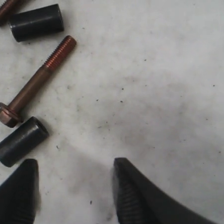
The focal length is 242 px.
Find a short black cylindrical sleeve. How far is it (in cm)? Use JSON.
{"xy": [21, 141], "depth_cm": 16.0}
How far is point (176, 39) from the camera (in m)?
0.171
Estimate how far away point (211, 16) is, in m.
0.170
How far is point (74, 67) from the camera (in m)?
0.174
